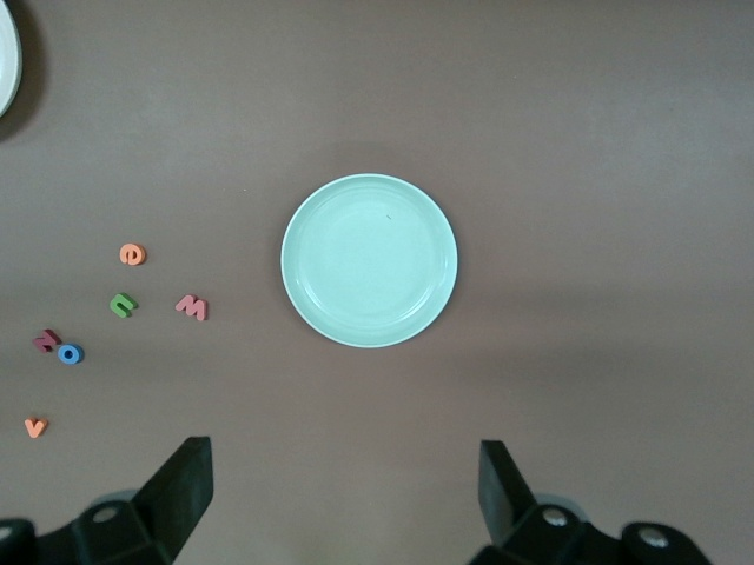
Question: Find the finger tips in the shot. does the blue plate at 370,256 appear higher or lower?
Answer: Higher

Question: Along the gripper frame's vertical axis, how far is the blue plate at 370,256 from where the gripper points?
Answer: Up by 0.050 m

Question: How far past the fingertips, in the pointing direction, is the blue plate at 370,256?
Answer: 0.376 m

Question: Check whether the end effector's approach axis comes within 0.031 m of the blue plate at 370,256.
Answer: Nope

